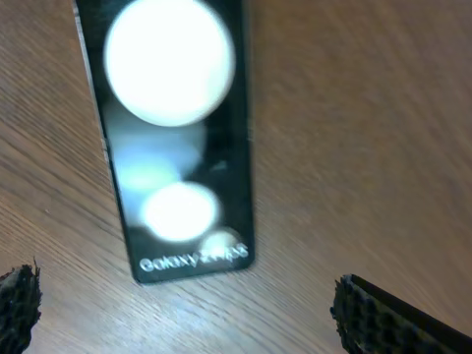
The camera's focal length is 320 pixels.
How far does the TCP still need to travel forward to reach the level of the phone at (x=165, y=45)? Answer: 7.8 cm.
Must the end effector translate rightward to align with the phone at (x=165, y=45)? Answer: No.
